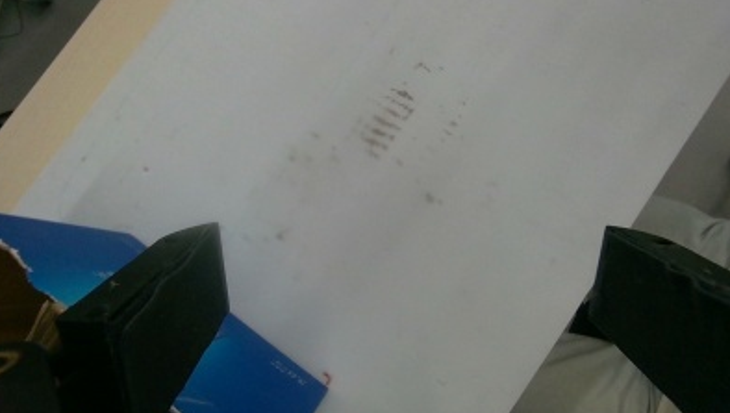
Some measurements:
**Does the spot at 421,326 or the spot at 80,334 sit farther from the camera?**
spot at 421,326

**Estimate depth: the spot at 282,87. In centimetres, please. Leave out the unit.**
40.3

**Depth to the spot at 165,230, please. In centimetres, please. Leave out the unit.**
39.1

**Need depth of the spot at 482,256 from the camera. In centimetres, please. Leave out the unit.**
36.4

